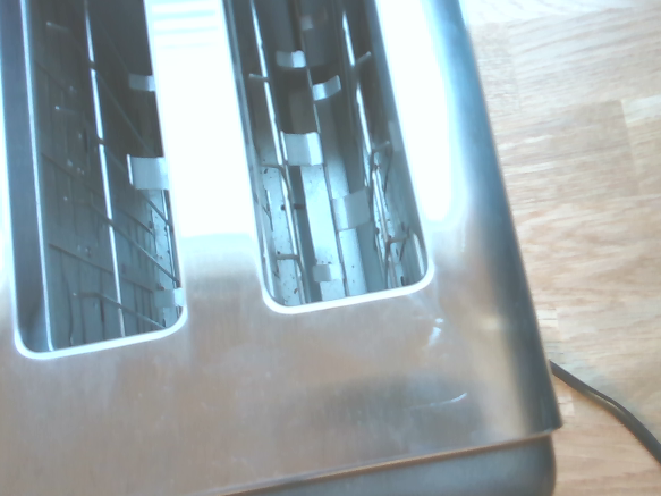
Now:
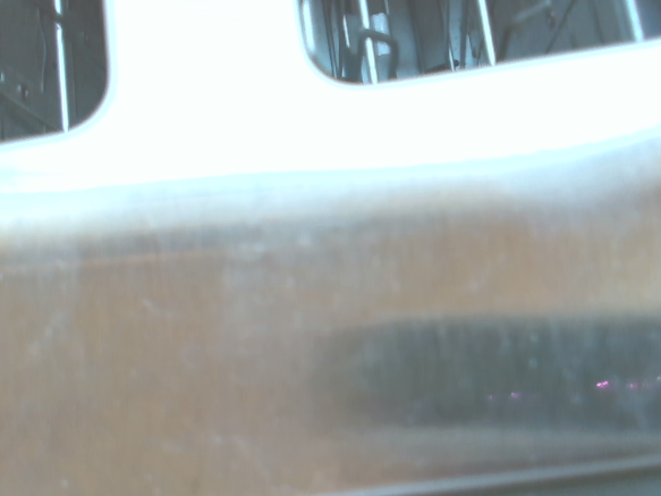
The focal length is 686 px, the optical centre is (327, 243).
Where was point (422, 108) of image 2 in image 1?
[318, 316]
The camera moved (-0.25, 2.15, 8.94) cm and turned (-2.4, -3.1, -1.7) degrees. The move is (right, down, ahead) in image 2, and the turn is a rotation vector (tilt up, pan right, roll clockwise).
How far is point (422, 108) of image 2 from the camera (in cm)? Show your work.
Same point in image 1: (318, 316)
Lens distortion: small
Corrected for the turn = (318, 316) rotated by (2.4, 3.1, 1.7) degrees = (353, 287)
Shift in y = 287 − 108 = 179 px
Pixels from centre = 287 − 243 = 44 px
Depth = (focal length × move down − pixels from centre × move ahead) ÷ shift = (686 × 2.15 − 44 × 8.94) ÷ 179 = (1474.9 − 393.36) ÷ 179 = 1081.54 ÷ 179 = 6.0 cm
